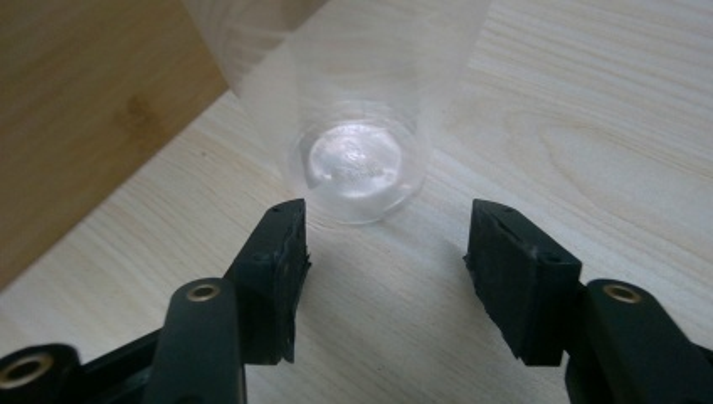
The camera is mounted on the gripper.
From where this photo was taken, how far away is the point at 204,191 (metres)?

The depth is 0.127 metres.

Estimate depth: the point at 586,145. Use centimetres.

The point at 586,145 sits about 13.0 centimetres away.

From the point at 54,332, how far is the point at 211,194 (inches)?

Around 2.3 inches, point to point.

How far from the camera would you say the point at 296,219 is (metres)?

The point at 296,219 sits about 0.085 metres away.

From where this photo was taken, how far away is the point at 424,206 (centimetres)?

Depth: 12.1 centimetres.

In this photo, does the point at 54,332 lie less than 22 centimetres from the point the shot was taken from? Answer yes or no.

yes

